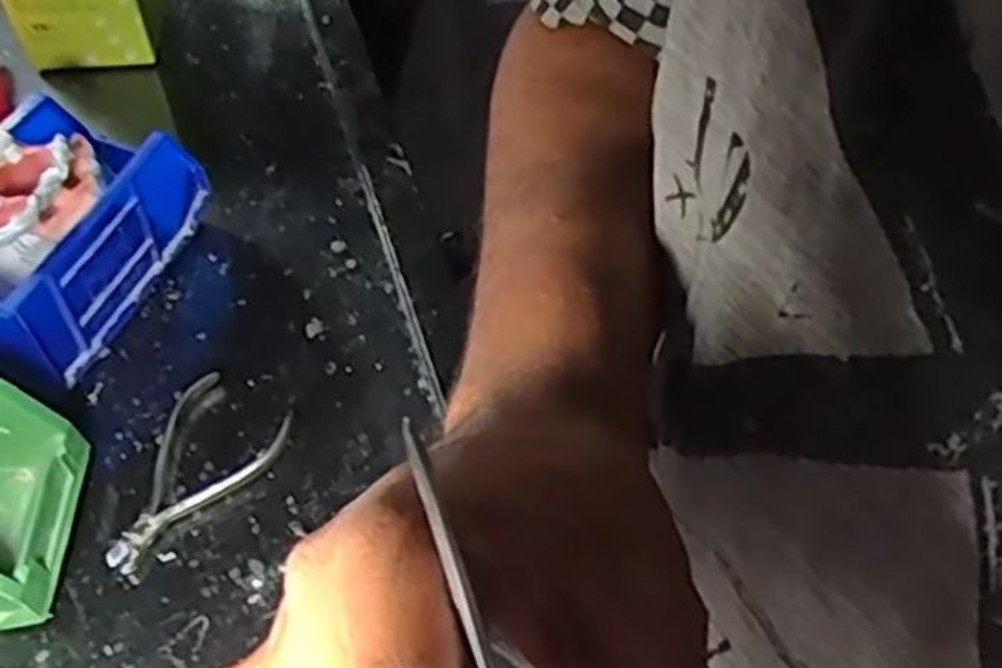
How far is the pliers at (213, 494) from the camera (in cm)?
53.1
